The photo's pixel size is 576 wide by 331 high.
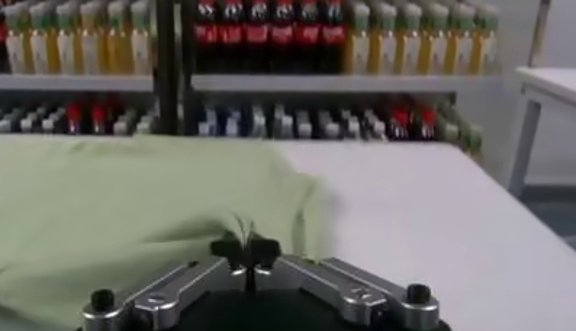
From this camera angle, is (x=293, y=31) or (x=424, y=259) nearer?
(x=424, y=259)

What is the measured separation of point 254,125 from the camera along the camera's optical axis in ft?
4.611

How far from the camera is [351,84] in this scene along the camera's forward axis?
1.377 metres

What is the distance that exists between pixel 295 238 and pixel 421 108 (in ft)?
3.867

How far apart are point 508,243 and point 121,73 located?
1160 mm

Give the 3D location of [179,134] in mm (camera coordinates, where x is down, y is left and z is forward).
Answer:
(-87, 304, 1314)

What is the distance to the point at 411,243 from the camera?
459 millimetres

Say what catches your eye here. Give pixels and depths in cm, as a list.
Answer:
- shirt (39,219): 44.7 cm

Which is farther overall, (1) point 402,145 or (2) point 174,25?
(2) point 174,25

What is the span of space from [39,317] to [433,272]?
12.18 inches

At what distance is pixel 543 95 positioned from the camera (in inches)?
46.88

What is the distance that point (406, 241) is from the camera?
18.16 inches

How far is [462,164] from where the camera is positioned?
25.21 inches

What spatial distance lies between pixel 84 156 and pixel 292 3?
0.906 m

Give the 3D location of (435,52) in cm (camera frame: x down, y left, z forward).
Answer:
(-31.6, -41.0, 138.8)

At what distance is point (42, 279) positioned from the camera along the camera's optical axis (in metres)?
0.340

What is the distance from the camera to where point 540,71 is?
1239 mm

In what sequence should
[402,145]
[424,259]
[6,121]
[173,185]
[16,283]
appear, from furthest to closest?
[6,121] → [402,145] → [173,185] → [424,259] → [16,283]
